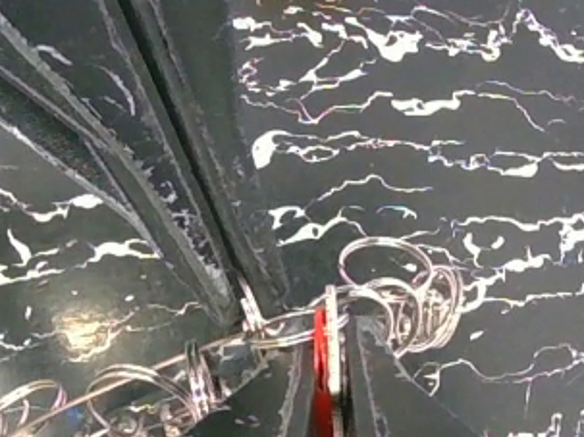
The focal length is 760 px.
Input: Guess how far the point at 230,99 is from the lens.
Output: 124 millimetres
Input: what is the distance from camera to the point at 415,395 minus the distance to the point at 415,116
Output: -429 millimetres
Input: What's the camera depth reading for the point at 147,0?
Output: 111 millimetres
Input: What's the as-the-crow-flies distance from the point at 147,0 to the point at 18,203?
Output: 361 millimetres
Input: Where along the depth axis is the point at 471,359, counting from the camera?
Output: 465 millimetres
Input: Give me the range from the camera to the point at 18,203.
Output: 445 millimetres
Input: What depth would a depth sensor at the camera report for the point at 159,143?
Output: 121 millimetres
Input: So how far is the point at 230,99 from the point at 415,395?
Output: 56 millimetres
